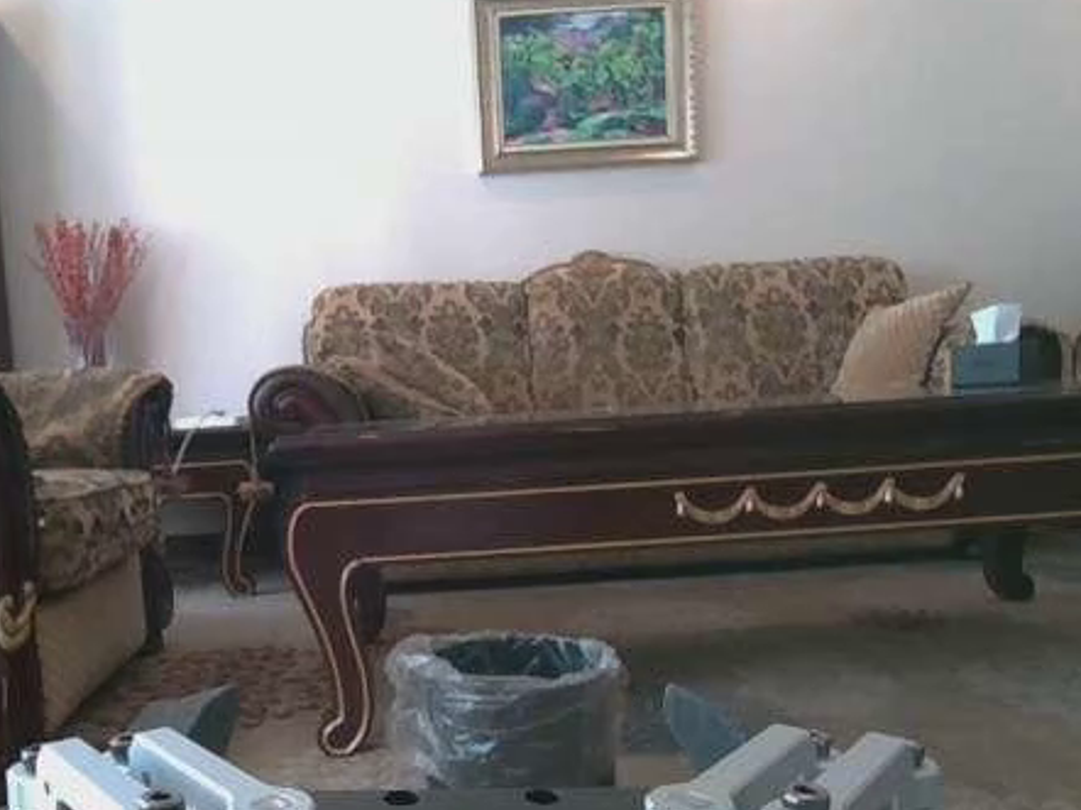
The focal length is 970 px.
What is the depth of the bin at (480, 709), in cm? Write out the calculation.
Physical span ~ 24.5 cm
Edge pixels: (387, 709), (619, 709)
Apparent span = 619 - 387 = 232 px
Distance = focal length * physical span / apparent span = 970 * 24.5 / 232 = 102.4 cm
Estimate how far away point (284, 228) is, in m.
3.512
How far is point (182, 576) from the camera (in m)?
3.195
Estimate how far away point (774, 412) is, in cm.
141.3
